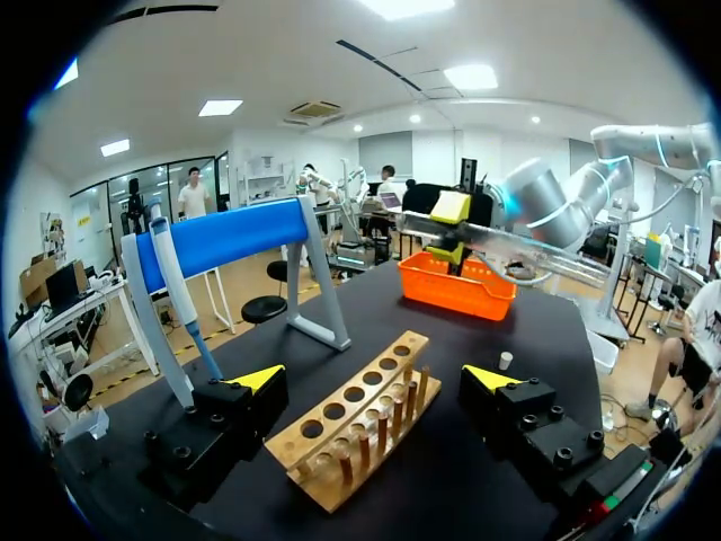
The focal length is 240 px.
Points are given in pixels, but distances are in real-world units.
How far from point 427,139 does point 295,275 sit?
579.6 centimetres

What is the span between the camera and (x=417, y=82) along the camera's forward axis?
241.7 centimetres

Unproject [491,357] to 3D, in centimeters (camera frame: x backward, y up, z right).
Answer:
(-38.3, -13.8, 21.8)

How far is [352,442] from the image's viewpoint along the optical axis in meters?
0.239

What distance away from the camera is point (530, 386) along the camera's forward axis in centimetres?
6.7

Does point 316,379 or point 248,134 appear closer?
point 316,379

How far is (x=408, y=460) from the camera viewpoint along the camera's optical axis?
222mm

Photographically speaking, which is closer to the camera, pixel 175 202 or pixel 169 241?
pixel 169 241

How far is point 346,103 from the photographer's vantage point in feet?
10.484

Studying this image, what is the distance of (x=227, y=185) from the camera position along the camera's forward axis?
440.3 centimetres

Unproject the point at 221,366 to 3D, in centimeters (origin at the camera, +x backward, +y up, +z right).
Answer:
(-36.1, -15.7, -28.0)

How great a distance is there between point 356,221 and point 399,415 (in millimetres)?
3072

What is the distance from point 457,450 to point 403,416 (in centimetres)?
8.6

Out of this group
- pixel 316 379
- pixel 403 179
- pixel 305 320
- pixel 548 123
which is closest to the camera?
pixel 316 379

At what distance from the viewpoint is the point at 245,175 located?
12.015 ft

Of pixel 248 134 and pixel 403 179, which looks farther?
pixel 403 179

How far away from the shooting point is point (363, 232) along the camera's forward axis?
341.6 centimetres

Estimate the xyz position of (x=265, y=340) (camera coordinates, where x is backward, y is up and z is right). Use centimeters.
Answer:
(-44.5, -12.0, -21.9)

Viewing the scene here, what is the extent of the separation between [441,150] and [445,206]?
5761 millimetres

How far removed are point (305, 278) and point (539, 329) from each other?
8.707 feet

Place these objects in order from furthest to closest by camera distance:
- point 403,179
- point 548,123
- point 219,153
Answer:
point 403,179 > point 219,153 > point 548,123

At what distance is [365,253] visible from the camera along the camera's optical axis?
2.745m

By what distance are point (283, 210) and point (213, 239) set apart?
0.398ft
